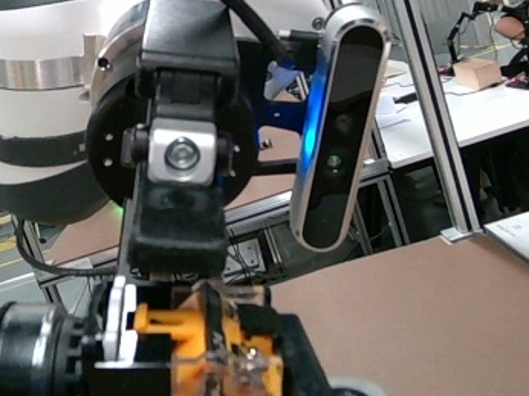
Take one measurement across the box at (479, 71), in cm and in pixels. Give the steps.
Actual span ≈ 19.0 cm
Endpoints: (455, 78), (498, 67)
Apparent span = √((498 − 455)² + (78 − 67)²) = 44 px
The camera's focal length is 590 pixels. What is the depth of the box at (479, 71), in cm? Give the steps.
Depth = focal length × actual span ÷ apparent span = 590 × 19.0 ÷ 44 = 254.8 cm
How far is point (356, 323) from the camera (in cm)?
101.2
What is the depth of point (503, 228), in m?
1.169
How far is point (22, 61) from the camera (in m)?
0.295
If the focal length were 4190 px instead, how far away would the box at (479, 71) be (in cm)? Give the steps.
Depth = focal length × actual span ÷ apparent span = 4190 × 19.0 ÷ 44 = 1809.3 cm
